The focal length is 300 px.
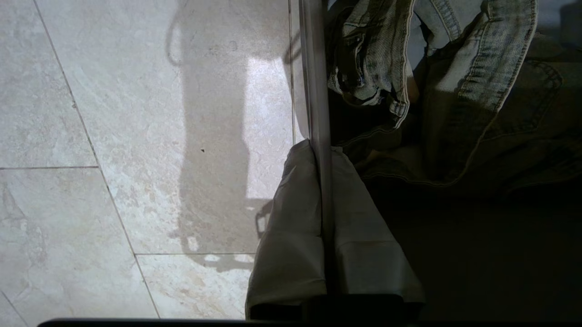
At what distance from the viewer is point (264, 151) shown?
496 mm

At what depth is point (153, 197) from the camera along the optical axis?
0.549 meters

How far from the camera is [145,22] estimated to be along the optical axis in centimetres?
41.0

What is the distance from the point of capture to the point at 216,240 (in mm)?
592

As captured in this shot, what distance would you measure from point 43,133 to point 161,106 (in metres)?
0.218

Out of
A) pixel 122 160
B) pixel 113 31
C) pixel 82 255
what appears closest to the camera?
pixel 113 31

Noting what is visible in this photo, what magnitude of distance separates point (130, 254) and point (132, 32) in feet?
1.452

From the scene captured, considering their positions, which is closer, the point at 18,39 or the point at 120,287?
the point at 18,39

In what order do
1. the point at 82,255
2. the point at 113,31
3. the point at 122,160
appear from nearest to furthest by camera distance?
1. the point at 113,31
2. the point at 122,160
3. the point at 82,255

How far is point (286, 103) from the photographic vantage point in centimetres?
45.6

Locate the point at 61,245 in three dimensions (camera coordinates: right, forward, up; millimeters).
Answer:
(-477, 615, -166)

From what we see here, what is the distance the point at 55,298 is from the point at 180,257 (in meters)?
0.357

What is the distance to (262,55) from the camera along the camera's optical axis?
0.425 metres

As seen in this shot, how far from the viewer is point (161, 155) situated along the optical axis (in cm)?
50.6

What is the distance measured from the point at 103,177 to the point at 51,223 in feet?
0.580

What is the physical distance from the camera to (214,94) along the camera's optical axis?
45.3 cm

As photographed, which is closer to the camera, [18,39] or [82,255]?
[18,39]

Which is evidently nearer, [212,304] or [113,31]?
[113,31]

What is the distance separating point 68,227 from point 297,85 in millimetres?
539

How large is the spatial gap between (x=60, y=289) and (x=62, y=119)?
1.461 ft

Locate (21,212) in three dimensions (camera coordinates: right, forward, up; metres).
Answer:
(-0.526, 0.578, -0.089)

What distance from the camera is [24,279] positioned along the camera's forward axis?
67.0cm

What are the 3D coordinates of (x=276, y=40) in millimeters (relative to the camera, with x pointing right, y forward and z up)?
(-18, 414, 179)
